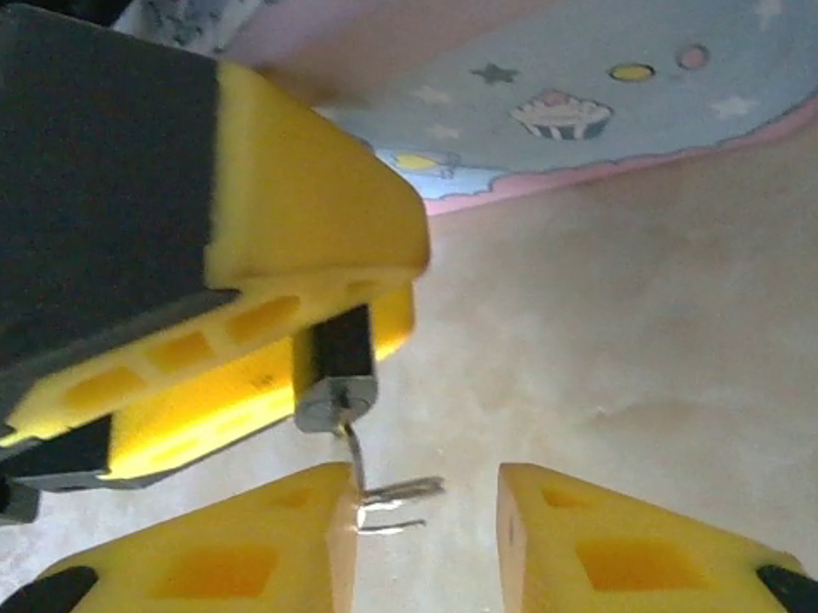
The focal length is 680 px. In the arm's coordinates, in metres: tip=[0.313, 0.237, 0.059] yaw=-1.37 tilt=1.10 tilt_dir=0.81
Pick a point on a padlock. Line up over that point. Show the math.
Padlock: at (334, 369)
Where the gripper would land: (625, 497)
Gap right in the picture: about -0.018 m
Gap up in the picture: about 0.020 m
Picture right, in the arm's axes = (cos(yaw), sin(yaw)) = (cos(-1.37), sin(-1.37)) = (0.199, -0.980)
Picture up, in the arm's axes = (-sin(yaw), cos(yaw)) = (0.980, 0.199)
Move = gap right * picture right + gap up * picture up = -0.018 * (0.199, -0.980) + 0.020 * (0.980, 0.199) = (0.016, 0.022) m
New position = tip + move = (0.313, 0.237) + (0.016, 0.022) = (0.329, 0.259) m
Length of the move = sqrt(0.016^2 + 0.022^2) = 0.027 m
Lined up before moving (within 0.02 m)? 0.027 >= 0.02, so no
